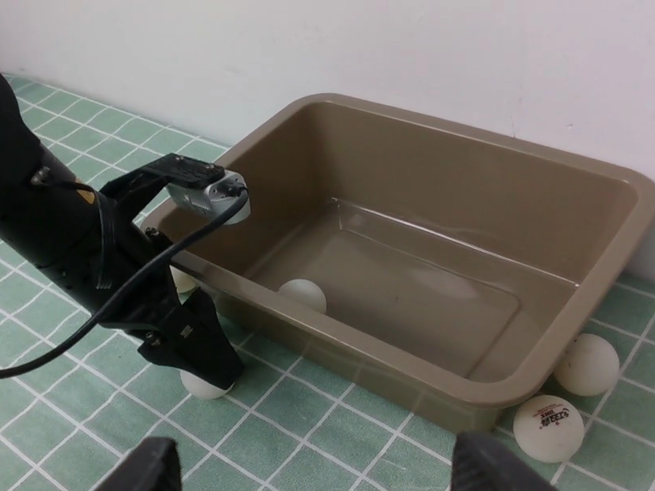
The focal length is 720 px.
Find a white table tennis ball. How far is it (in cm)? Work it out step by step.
Location: (549, 422)
Edges: (525, 452), (572, 405)
Span in the image = sqrt((572 - 525)^2 + (452 - 405)^2) = 66 px
Physical span: about 3.9 cm
Depth = focal length * physical span / span in the image = 720 * 3.9 / 66 = 42.5 cm
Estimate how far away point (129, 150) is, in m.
0.79
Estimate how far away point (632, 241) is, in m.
0.45
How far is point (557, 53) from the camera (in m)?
0.48
